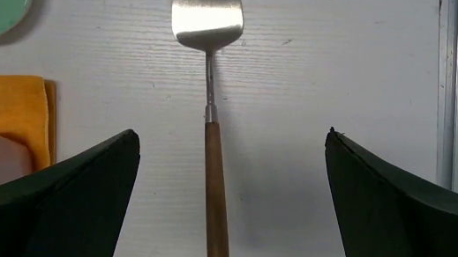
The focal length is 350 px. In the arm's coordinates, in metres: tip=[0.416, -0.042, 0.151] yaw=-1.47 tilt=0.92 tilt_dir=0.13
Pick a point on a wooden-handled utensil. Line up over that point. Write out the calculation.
Wooden-handled utensil: pixel (207, 23)
Going straight down, the gripper lands at: (245, 126)
Error right in the picture ~ -0.031 m
Error up in the picture ~ 0.087 m
Picture right, in the arm's axes = (cos(yaw), sin(yaw)) = (cos(-1.47), sin(-1.47)) = (0.101, -0.995)
Picture up, in the arm's axes = (-sin(yaw), cos(yaw)) = (0.995, 0.101)
Move = error right * picture right + error up * picture up = -0.031 * (0.101, -0.995) + 0.087 * (0.995, 0.101) = (0.083, 0.040) m
New position = tip + move = (0.416, -0.042) + (0.083, 0.040) = (0.499, -0.002) m
Distance to move = sqrt(0.083**2 + 0.040**2) = 0.092 m
Already lined up (within 0.02 m)? 0.092 >= 0.02, so no
